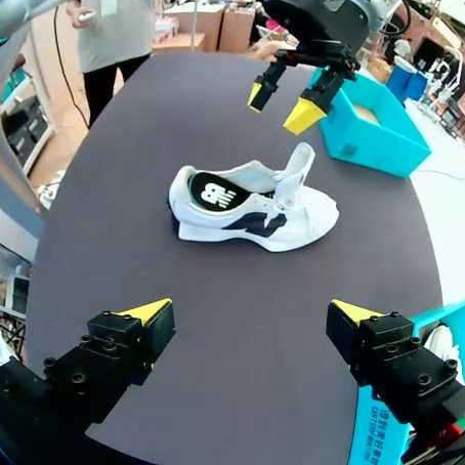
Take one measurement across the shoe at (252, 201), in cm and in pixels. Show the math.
True span ≈ 13.7 cm
Edge pixels: (245, 164), (261, 246)
Span in the image = √((261 - 245)² + (246 - 164)²) = 84 px
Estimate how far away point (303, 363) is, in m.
0.294
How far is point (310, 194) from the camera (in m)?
0.360
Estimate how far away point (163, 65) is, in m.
0.609
